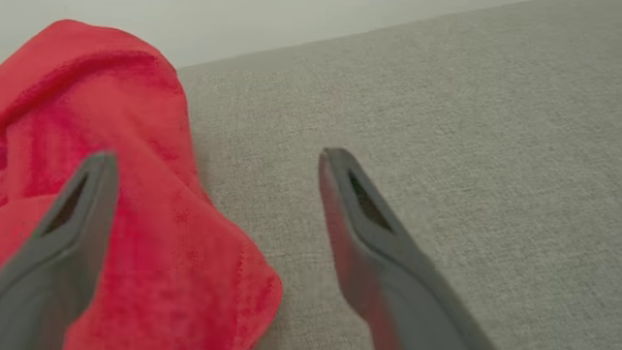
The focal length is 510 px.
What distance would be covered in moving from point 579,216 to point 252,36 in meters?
0.419

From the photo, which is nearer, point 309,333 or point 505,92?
point 309,333

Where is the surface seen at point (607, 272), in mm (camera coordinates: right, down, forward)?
(107, 35, 202)

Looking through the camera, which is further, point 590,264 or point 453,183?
point 453,183

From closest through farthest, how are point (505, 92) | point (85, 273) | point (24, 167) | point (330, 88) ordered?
point (85, 273)
point (24, 167)
point (505, 92)
point (330, 88)

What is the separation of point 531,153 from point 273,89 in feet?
0.546

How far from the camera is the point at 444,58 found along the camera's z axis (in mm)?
359

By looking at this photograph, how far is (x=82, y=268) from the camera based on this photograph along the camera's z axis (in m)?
0.083

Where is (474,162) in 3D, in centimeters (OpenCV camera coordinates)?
(7.8, -0.7, 25.7)

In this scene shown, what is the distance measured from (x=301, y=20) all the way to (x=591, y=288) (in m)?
0.436

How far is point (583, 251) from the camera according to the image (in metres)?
0.210

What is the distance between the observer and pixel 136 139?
0.209m

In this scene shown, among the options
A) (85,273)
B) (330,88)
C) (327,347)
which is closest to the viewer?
(85,273)

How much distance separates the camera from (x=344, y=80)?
1.136 feet

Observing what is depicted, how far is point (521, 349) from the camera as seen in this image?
181mm

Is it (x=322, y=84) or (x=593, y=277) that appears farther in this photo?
(x=322, y=84)

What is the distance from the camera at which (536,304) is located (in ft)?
0.637

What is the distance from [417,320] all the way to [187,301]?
10.9cm

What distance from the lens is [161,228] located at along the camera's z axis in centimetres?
18.2

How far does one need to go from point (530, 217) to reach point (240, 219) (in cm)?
12.5

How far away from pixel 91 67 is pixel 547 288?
0.717ft

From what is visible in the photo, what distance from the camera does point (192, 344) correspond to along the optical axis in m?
0.161

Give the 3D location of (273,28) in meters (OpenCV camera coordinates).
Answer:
(-0.043, -0.166, 0.561)
